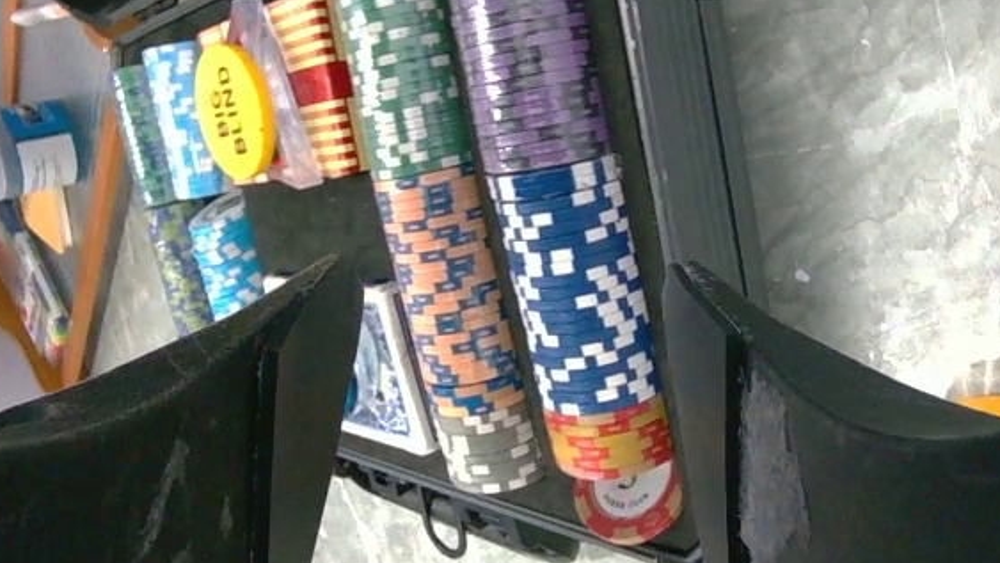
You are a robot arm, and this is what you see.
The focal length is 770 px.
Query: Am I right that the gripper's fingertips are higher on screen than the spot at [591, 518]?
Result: yes
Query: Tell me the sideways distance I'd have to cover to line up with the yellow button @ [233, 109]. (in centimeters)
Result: 10.6 to the left
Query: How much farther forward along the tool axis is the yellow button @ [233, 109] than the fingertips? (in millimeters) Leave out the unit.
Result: 114
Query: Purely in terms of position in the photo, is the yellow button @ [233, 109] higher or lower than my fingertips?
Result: higher
